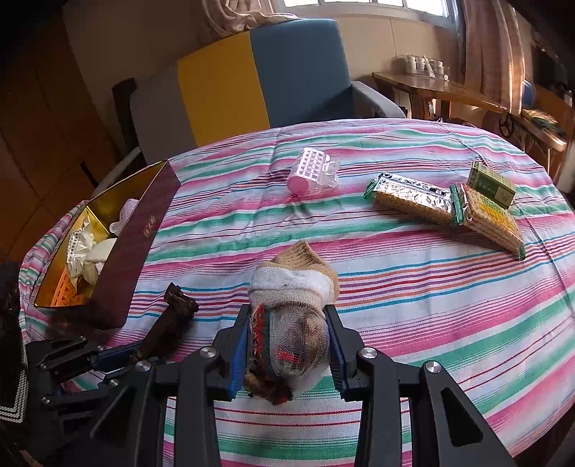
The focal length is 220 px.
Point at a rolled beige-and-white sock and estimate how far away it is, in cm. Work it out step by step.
Pixel: (293, 287)
Endpoints: (250, 323), (326, 322)
Size in the image = sqrt((326 - 250)^2 + (323 - 322)^2) = 76 px
Physical size ≈ 3.5 cm
Distance = focal length * physical size / size in the image = 220 * 3.5 / 76 = 10.1 cm
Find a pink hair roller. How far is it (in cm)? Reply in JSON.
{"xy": [309, 172], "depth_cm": 23.2}
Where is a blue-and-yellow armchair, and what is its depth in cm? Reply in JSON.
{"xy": [259, 75], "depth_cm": 69.3}
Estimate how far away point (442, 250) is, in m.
0.162
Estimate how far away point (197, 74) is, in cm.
68.8
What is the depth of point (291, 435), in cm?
10.1
